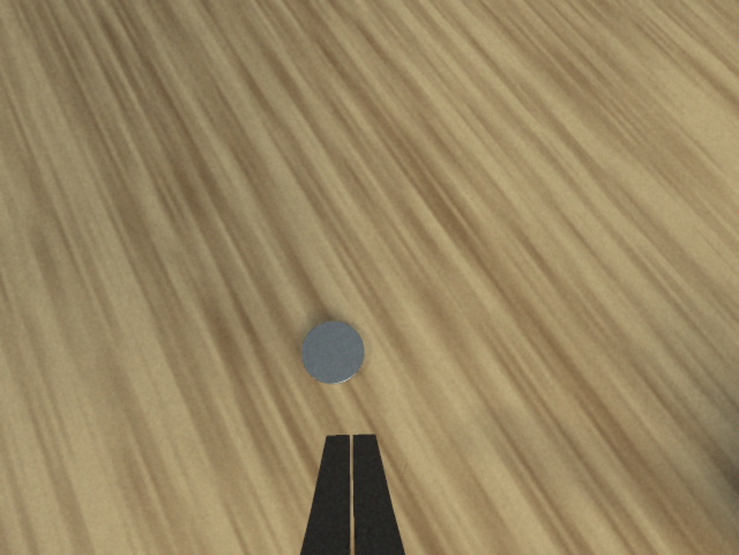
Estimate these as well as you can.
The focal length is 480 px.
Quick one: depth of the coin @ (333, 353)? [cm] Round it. 15 centimetres.
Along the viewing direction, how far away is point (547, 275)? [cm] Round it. 16 centimetres.
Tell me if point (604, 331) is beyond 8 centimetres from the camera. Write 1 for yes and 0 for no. 1
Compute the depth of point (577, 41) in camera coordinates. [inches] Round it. 8 inches.
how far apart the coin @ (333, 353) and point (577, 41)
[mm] 158 millimetres.
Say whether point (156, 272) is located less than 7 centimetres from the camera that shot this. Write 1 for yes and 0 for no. 0
